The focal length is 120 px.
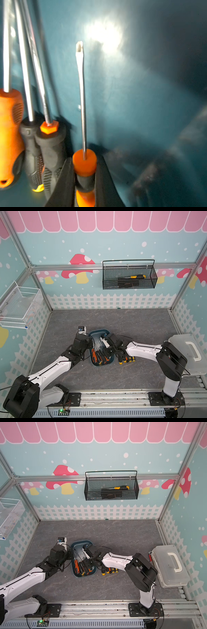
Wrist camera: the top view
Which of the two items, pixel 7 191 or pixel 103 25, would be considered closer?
pixel 103 25

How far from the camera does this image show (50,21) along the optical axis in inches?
2.45

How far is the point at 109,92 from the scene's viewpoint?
7.6 cm

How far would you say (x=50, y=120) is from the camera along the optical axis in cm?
9.3

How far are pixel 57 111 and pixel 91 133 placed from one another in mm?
35

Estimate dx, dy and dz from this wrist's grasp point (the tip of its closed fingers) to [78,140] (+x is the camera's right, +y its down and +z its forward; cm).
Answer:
(-0.7, -1.6, 1.1)

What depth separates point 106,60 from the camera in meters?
0.07

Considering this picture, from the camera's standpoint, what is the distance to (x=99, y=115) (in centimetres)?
8.8

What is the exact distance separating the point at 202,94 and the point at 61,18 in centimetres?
8.0

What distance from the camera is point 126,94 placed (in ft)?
0.24

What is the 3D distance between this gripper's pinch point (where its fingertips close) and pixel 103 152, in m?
0.02

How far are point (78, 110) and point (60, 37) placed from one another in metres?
0.05

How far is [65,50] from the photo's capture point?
0.223 ft

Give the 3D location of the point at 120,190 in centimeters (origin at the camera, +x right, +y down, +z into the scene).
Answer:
(1.4, 7.2, 10.9)

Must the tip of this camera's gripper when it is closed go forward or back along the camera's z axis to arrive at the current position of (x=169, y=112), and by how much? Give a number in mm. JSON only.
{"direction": "back", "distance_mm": 23}

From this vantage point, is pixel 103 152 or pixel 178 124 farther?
pixel 103 152

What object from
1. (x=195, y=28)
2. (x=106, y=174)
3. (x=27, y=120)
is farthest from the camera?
(x=27, y=120)

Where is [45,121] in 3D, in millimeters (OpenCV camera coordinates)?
(-51, 15, 96)

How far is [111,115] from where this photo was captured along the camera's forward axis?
0.280 feet

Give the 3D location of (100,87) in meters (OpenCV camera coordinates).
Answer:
(-0.003, -0.010, 0.076)

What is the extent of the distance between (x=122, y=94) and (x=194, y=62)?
3.5 cm

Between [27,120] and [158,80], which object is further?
[27,120]

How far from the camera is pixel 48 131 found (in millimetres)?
92

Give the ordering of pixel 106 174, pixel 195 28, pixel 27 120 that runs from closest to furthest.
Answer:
pixel 195 28 < pixel 106 174 < pixel 27 120

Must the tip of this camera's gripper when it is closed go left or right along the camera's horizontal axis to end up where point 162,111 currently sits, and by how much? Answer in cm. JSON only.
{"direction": "right", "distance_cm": 4.9}
